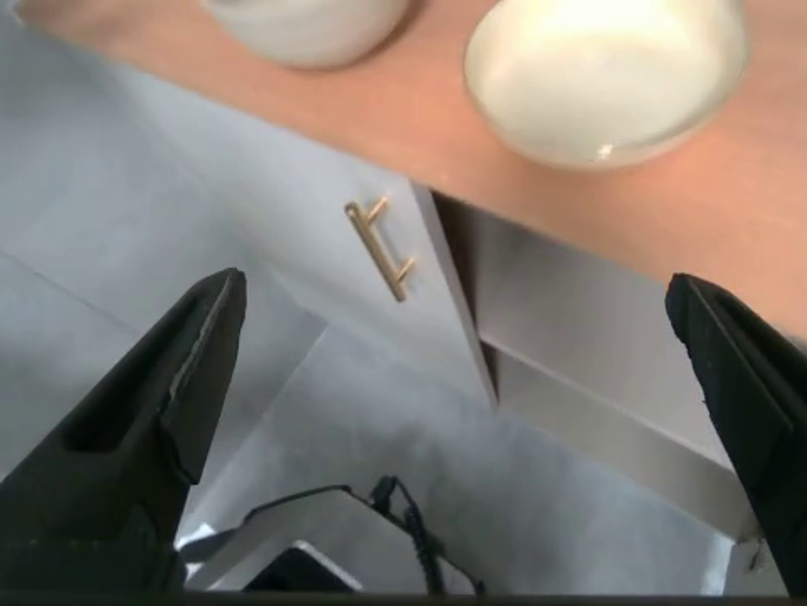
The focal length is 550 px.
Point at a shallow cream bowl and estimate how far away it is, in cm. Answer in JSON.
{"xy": [607, 76], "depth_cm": 29.4}
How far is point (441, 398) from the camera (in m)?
1.024
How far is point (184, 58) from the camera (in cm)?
36.5
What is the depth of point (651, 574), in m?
0.831
